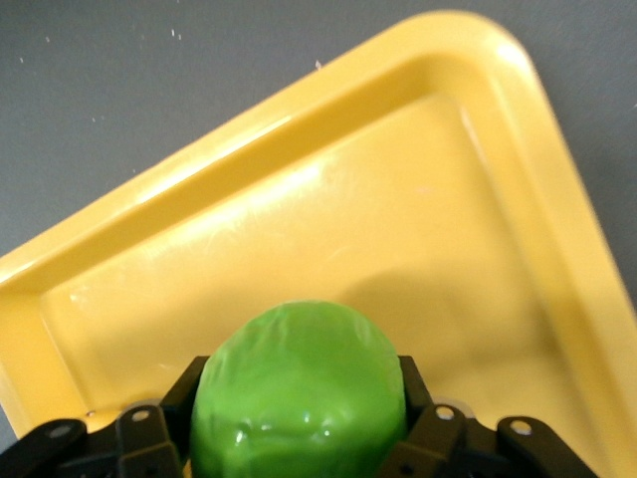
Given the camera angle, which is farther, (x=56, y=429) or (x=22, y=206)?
(x=22, y=206)

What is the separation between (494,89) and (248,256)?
0.446 ft

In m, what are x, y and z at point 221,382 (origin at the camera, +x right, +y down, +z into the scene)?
(-0.029, 0.042, 0.113)

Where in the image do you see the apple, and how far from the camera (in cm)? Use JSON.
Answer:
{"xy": [299, 383], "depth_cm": 10.7}

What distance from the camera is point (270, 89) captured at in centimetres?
18.8

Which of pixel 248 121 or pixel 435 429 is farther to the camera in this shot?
pixel 248 121

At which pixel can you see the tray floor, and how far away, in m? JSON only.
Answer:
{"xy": [349, 199], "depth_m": 0.186}

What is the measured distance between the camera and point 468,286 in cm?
17.7

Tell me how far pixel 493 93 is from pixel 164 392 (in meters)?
0.233

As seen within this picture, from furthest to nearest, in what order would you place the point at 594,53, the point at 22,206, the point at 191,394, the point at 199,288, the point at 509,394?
the point at 22,206
the point at 199,288
the point at 509,394
the point at 594,53
the point at 191,394

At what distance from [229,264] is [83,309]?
0.350 ft

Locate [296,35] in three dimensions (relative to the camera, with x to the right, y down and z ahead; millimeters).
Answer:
(-12, -97, 181)

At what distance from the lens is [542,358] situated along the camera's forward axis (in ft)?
0.569

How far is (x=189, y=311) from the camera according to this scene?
21.7 cm

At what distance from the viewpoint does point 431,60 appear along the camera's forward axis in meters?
0.150

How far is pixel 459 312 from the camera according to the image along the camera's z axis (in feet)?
0.592

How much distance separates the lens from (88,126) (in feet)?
0.713

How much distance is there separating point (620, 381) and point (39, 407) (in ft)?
0.964

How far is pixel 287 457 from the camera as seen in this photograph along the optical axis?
100mm
